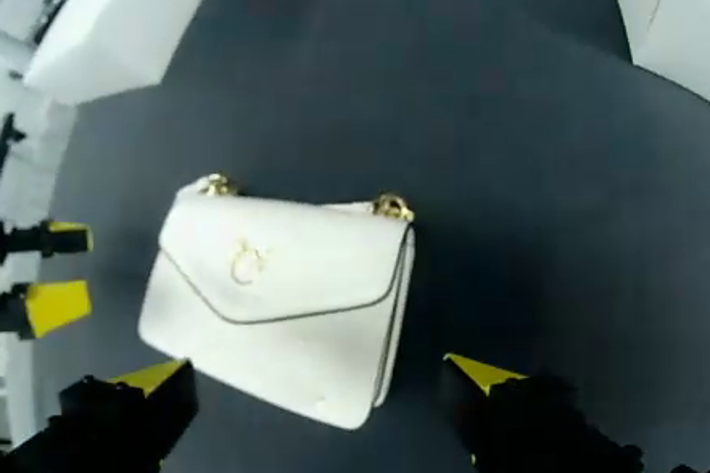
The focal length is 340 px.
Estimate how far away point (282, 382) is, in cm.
20.3
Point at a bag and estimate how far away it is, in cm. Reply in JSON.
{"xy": [282, 296], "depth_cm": 21.3}
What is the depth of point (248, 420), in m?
0.271
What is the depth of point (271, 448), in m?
0.257
